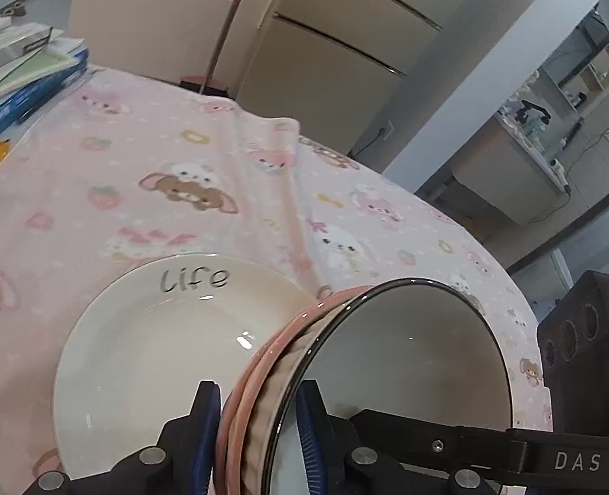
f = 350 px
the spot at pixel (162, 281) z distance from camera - 208 millimeters
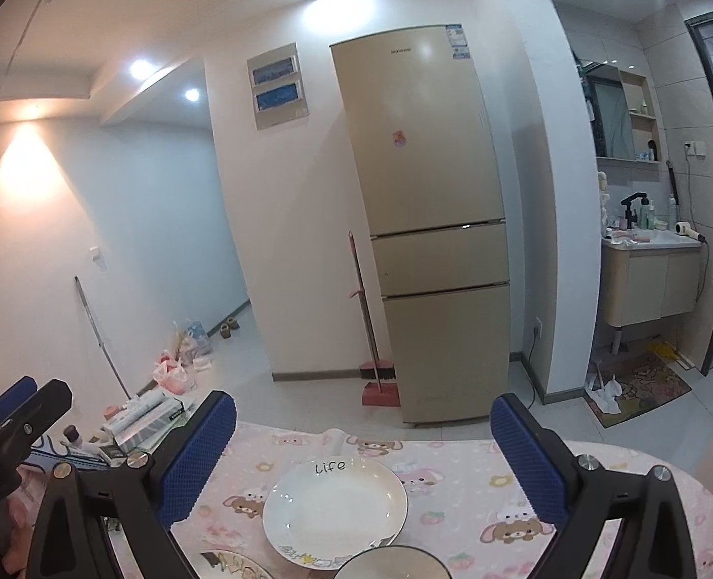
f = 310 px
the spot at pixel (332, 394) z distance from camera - 1830 millimeters
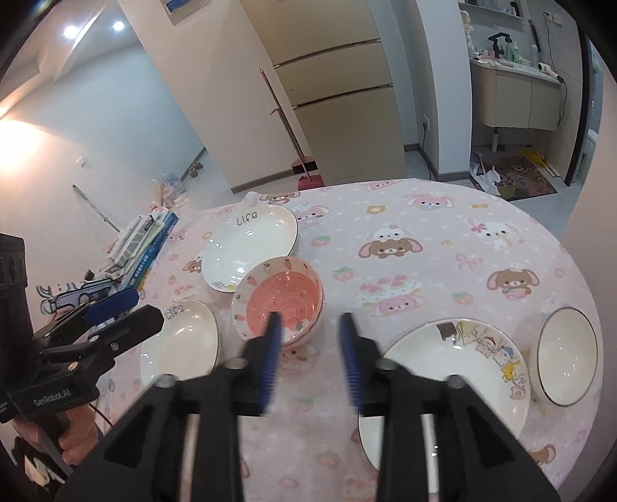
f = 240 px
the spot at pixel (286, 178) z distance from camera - 1895 millimeters
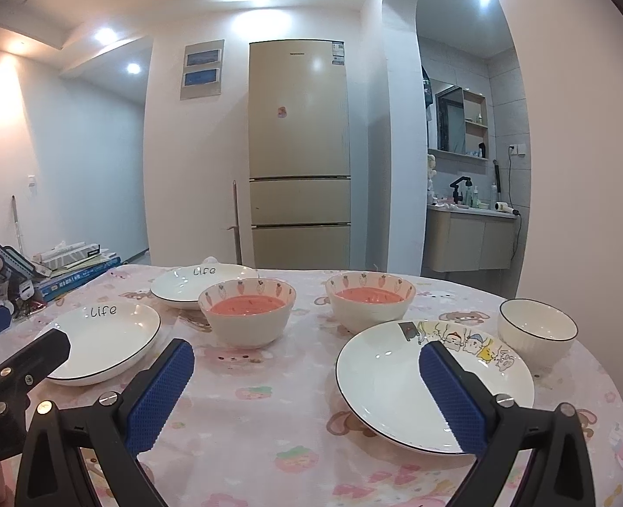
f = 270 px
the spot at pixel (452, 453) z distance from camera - 124 millimeters
